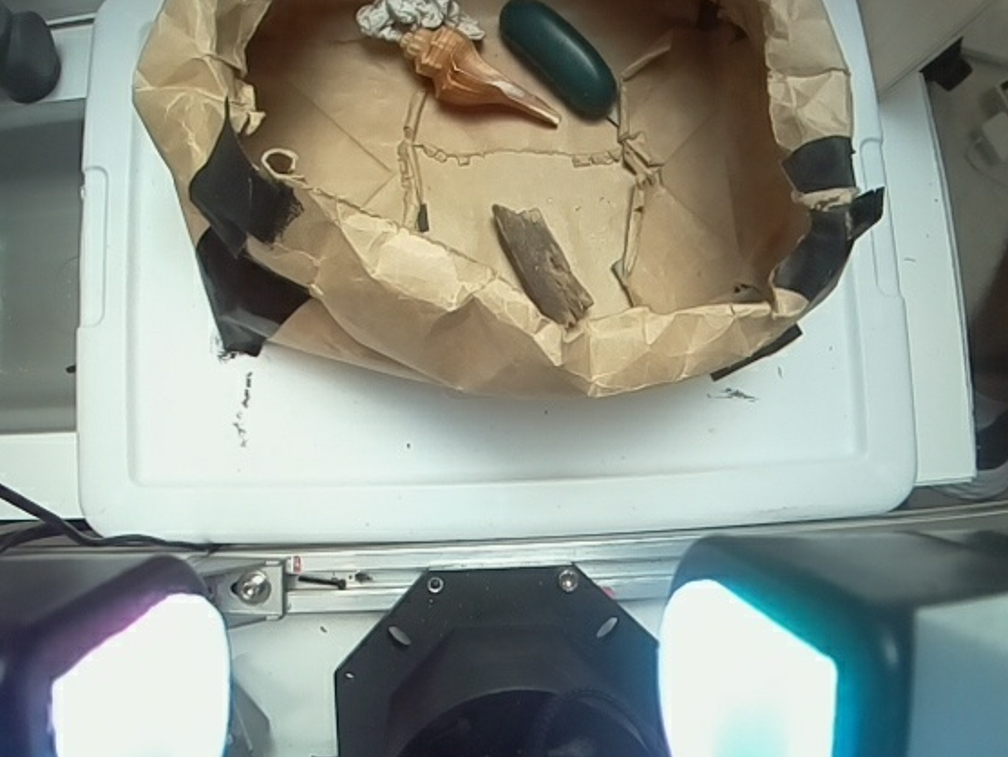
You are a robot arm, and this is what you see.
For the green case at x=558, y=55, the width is 2.9 centimetres.
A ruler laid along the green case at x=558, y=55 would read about 7.7 centimetres.
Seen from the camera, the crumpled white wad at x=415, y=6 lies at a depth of 27.8 centimetres.
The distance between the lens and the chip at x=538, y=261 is 28.6 centimetres.
